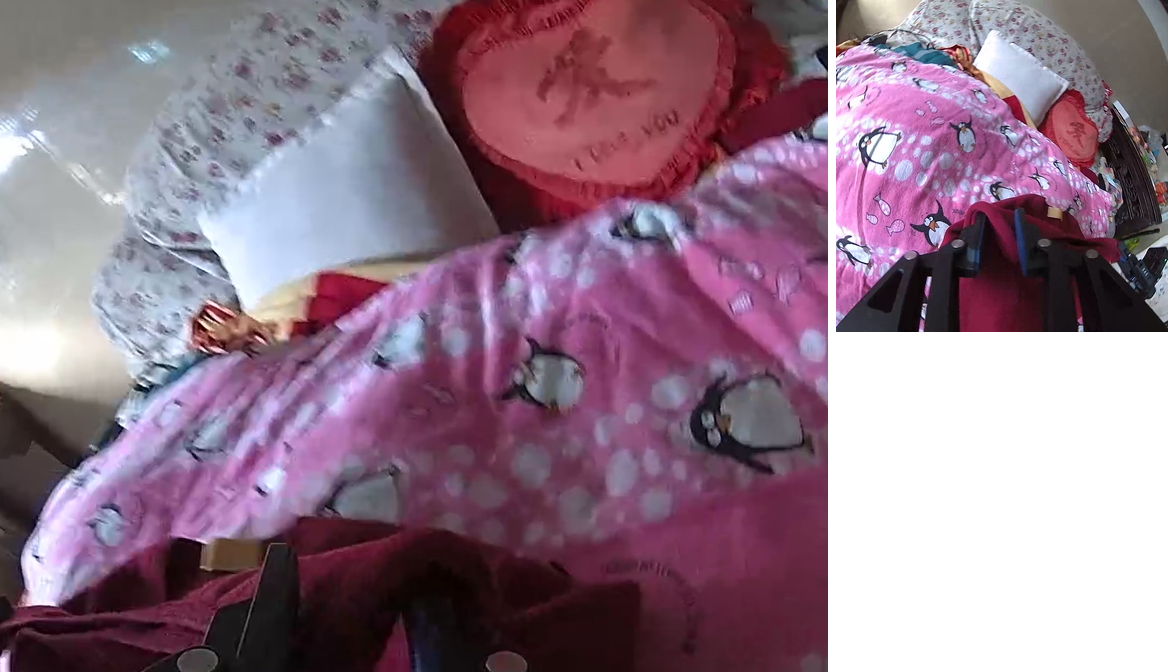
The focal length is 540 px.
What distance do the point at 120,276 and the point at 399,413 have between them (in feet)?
2.71

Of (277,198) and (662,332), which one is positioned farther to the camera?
(277,198)

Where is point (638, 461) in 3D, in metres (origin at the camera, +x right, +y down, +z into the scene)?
(0.093, 0.048, 0.200)

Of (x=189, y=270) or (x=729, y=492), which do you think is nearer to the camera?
(x=729, y=492)

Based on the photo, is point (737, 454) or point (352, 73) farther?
point (352, 73)

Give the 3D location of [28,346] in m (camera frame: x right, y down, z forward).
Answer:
(-1.224, -0.012, 1.388)

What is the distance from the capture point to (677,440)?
19.4 cm

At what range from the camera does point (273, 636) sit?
79mm

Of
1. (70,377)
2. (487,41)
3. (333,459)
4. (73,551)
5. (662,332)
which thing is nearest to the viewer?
(662,332)

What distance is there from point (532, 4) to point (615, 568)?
668mm

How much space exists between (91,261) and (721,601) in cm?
144.5

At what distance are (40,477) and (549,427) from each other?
86.66 inches

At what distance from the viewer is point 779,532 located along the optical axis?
14.3 centimetres

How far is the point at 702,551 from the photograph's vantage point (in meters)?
0.15

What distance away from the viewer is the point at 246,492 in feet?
1.12

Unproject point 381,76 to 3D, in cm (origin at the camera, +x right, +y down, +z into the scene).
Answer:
(-3.3, -33.9, 63.4)

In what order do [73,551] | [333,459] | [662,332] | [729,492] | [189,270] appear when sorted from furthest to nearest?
[189,270], [73,551], [333,459], [662,332], [729,492]

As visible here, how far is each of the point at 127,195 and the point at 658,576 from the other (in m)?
0.98

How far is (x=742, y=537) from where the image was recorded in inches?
5.89

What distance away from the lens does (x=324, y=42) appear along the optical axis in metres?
0.67

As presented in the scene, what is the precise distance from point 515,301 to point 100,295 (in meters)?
0.90

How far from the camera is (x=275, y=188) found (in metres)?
0.68

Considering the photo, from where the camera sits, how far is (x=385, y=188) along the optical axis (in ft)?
2.00
